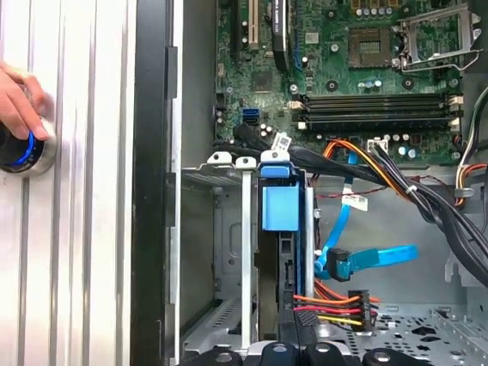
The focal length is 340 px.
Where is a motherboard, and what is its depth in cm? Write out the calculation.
Position in the image: (310, 70)
Endpoints: (216, 76), (460, 76)
Apparent size = 460 - 216 = 244 px
True size ~ 24.1 cm
Distance from the camera = focal length * true size / apparent size = 340 * 24.1 / 244 = 33.6 cm
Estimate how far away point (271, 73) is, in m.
0.35
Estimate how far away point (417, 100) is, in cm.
32.6
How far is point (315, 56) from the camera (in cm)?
34.6
